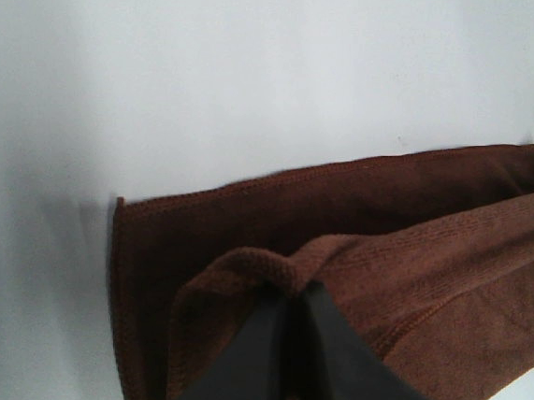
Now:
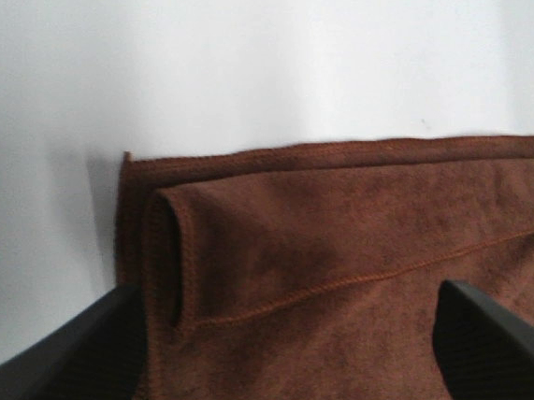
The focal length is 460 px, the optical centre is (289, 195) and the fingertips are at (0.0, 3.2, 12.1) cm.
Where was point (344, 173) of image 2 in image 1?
[325, 195]
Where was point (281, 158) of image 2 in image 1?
[266, 187]
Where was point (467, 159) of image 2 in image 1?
[435, 173]
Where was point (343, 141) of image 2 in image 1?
[323, 164]
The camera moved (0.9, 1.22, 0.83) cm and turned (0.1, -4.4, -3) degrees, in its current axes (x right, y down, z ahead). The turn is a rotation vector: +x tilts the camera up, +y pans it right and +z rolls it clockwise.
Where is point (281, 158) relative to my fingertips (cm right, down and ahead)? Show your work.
In image 1: (266, 187)
Lens distortion: small
Corrected for the turn = (266, 187) rotated by (-0.1, 4.4, 3) degrees = (302, 188)
Shift in y = 188 - 158 = 30 px
Pixels from centre = 188 - 195 = -7 px
Depth = (focal length × move down - pixels from centre × move ahead) / shift = (460 × 1.22 - (-7) × 0.83) / 30 = (561.2 - (-5.81)) / 30 = 567.01 / 30 = 18.9 cm
Right of the camera = (x - centre x) × depth / focal length = (281 - 289) × 18.9 / 460 = -0.3 cm
Down from the camera = (y - centre y) × depth / focal length = (158 - 195) × 18.9 / 460 = -1.5 cm
Offset = (right, down, depth) - fingertips = (-0.3, -1.5, 18.9) - (0.0, 3.2, 12.1) = (-0.3, -4.7, 6.8) cm
Between the fingers? no
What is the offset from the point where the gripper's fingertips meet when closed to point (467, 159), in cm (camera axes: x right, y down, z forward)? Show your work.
In image 1: (435, 173)
Lens distortion: small
Corrected for the turn = (435, 173) rotated by (-0.1, 4.4, 3) degrees = (476, 182)
Shift in y = 182 - 159 = 23 px
Pixels from centre = 182 - 195 = -13 px
Depth = (focal length × move down - pixels from centre × move ahead) / shift = (460 × 1.22 - (-13) × 0.83) / 23 = (561.2 - (-10.79)) / 23 = 571.99 / 23 = 24.9 cm
Right of the camera = (x - centre x) × depth / focal length = (467 - 289) × 24.9 / 460 = 9.6 cm
Down from the camera = (y - centre y) × depth / focal length = (159 - 195) × 24.9 / 460 = -1.9 cm
Offset = (right, down, depth) - fingertips = (9.6, -1.9, 24.9) - (0.0, 3.2, 12.1) = (9.6, -5.1, 12.8) cm
Between the fingers? no
